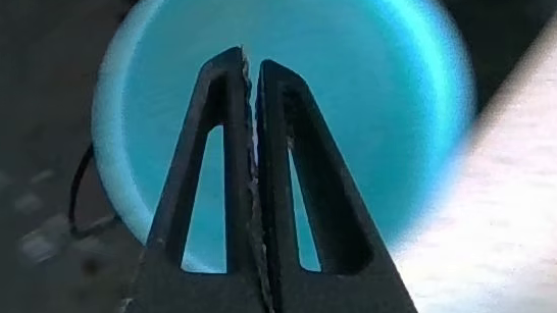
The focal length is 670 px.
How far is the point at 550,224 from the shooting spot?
30.6 cm

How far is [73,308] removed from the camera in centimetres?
27.4

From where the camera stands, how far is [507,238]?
0.303m

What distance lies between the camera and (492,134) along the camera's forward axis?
0.964ft

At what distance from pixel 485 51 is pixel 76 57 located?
0.555 feet

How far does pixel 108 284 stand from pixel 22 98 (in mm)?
86

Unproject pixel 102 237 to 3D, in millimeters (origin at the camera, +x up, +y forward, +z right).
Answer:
(-34, 271, -73)

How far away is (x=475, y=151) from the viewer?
29.4cm

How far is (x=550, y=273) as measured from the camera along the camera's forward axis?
1.014 feet

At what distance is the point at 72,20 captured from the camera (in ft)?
0.836

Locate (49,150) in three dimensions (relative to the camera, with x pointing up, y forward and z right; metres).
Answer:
(0.002, 0.262, -0.094)

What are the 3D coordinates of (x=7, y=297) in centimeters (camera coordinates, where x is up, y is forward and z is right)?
(-5.9, 26.8, -11.3)

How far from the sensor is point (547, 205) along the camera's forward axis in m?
0.304

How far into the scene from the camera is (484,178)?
29.7 centimetres

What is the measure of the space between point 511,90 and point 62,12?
189 mm
